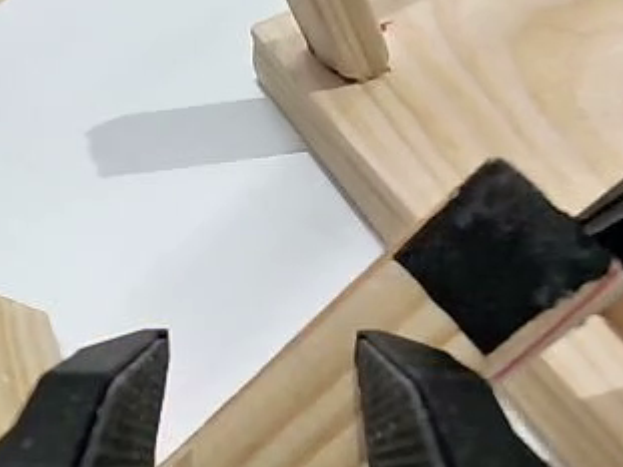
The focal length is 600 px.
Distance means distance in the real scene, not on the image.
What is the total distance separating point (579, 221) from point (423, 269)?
0.026 metres

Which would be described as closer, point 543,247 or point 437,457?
point 437,457

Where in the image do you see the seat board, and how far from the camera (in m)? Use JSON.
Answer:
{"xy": [569, 95], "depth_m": 0.226}

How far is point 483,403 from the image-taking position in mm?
72

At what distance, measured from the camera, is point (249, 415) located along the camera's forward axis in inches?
4.38

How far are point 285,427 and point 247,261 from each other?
121 mm

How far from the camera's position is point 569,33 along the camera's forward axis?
0.250m

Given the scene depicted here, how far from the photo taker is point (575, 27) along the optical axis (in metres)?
0.251

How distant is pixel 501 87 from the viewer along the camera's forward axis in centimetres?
23.5

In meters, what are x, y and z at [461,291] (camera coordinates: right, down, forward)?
(0.024, 0.009, 0.099)

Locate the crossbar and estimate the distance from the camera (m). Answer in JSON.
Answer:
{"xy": [509, 259], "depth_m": 0.097}

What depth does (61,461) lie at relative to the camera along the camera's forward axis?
0.191ft

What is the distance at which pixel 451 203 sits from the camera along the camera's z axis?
105 millimetres

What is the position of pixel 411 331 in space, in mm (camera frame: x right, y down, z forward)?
(17, 16, 101)

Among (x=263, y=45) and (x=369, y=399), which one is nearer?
(x=369, y=399)

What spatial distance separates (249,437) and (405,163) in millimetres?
130

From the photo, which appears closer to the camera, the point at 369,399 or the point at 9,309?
the point at 369,399

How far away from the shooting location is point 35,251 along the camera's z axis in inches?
9.74

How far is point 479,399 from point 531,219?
3.6 cm
